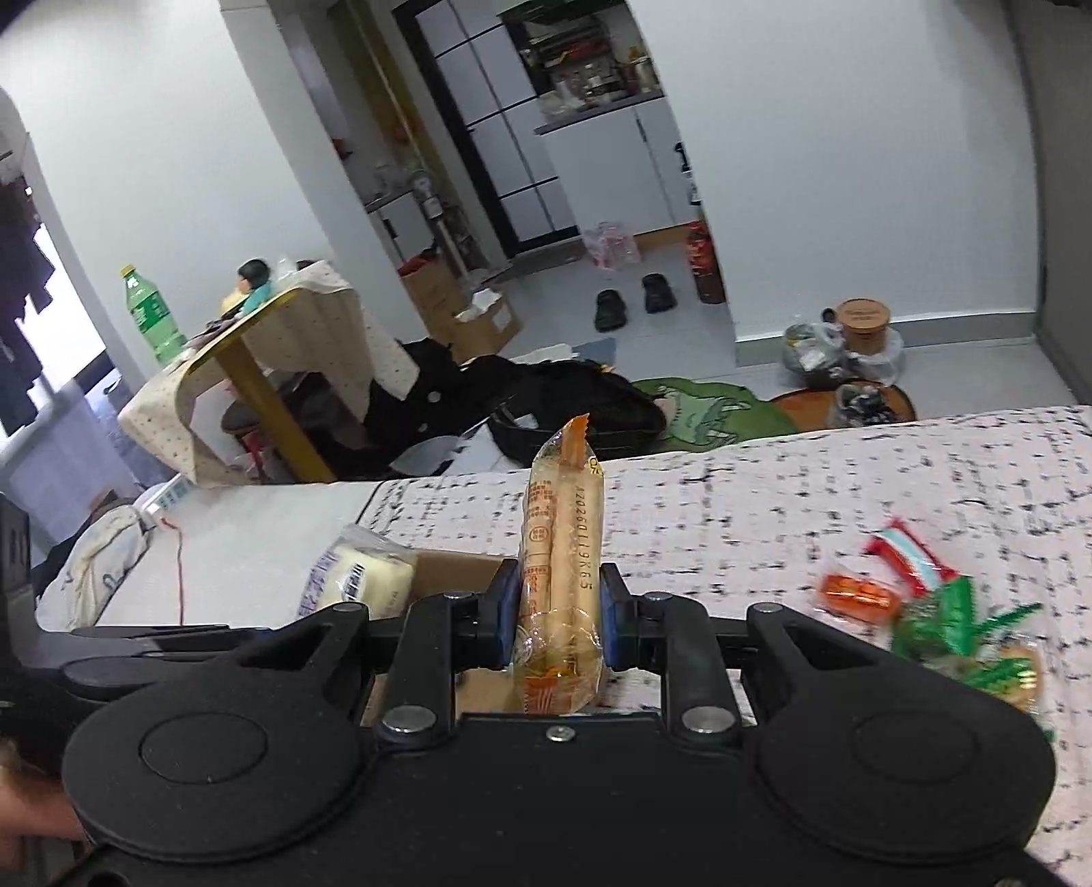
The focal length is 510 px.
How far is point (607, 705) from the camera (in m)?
0.29
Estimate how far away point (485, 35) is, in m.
2.22
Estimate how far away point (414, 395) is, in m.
1.47
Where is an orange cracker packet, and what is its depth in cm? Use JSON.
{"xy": [560, 546], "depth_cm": 13.0}
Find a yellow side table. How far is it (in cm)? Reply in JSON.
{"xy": [254, 371], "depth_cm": 94.6}
